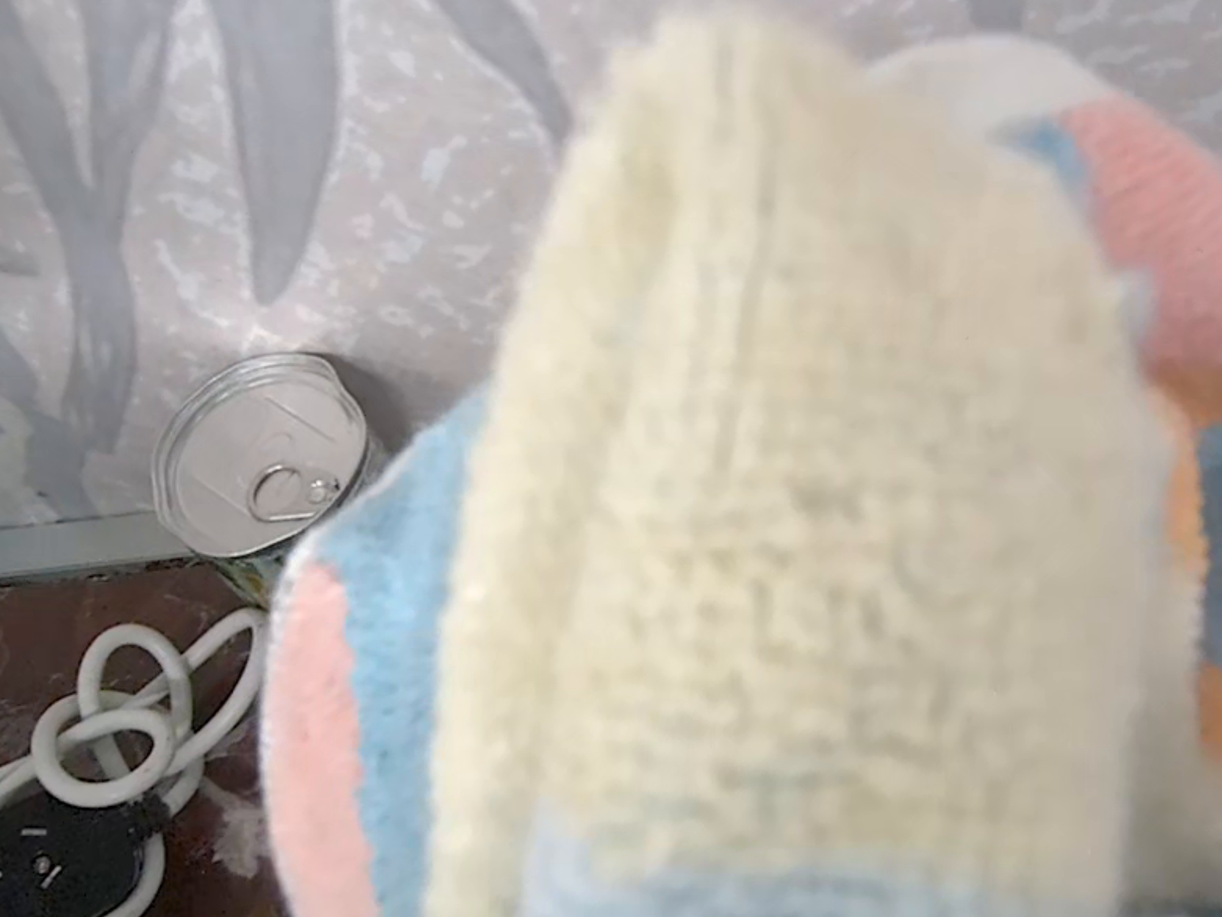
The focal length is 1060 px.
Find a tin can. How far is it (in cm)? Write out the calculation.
Pixel: (269, 453)
Edges: (185, 543), (335, 371)
Apparent size = √((335 − 185)² + (543 − 371)²) = 228 px
Actual size ≈ 7.4 cm
Distance from the camera = focal length × actual size ÷ apparent size = 1060 × 7.4 ÷ 228 = 34.4 cm
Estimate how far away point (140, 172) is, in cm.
30.7
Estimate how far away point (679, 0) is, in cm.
27.2
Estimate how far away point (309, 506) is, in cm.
35.0
